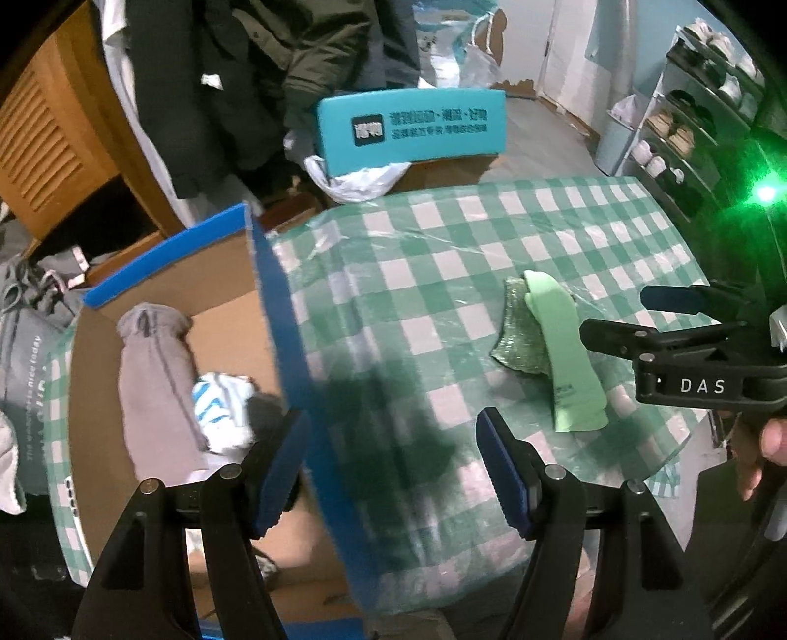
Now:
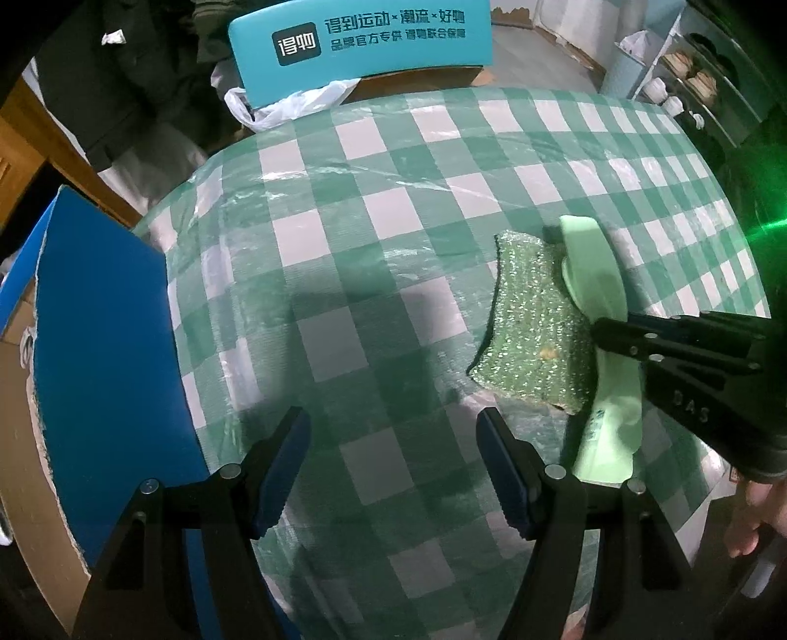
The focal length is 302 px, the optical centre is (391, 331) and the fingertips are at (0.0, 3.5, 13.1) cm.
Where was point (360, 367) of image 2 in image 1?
[438, 348]
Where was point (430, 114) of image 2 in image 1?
[469, 202]
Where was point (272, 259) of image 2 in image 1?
[381, 284]
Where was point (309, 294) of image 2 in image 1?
[406, 306]
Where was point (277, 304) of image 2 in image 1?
[388, 310]
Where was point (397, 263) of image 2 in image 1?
[454, 294]
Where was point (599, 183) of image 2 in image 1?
[577, 245]
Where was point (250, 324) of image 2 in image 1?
[371, 319]
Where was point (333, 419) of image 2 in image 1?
[422, 377]
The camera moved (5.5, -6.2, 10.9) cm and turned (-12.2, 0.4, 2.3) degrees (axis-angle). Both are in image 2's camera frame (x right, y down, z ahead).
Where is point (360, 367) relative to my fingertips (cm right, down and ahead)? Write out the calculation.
Same point in image 1: (438, 348)
Lens distortion: small
Corrected for the turn = (438, 348) rotated by (12.2, -0.4, -2.3) degrees = (436, 281)
Disparity in y = 281 - 367 = -86 px
Pixels from centre = 281 - 331 = -50 px
Depth = (focal length * move down - pixels from centre * move ahead) / disparity = (302 * (-6.2) - (-50) * 10.9) / (-86) = (-1872.4 - (-545)) / (-86) = -1327.4 / (-86) = 15.4 cm
Right of the camera = (x - centre x) * depth / focal length = (360 - 391) * 15.4 / 302 = -1.6 cm
Down from the camera = (y - centre y) * depth / focal length = (367 - 331) * 15.4 / 302 = 1.8 cm
Offset = (right, down, depth) - fingertips = (-1.6, 1.8, 15.4) - (0.0, 3.5, 13.1) = (-1.6, -1.7, 2.3) cm
Between the fingers? no
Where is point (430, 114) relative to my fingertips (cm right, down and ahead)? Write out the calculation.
Same point in image 1: (469, 202)
Lens distortion: too large to triangulate
Depth ≈ 18.9 cm
Right of the camera ≈ 3.0 cm
Down from the camera ≈ -16.8 cm
Offset = (right, down, depth) - fingertips = (3.0, -16.8, 18.9) - (0.0, 3.5, 13.1) = (3.0, -20.3, 5.8) cm
Between the fingers? no
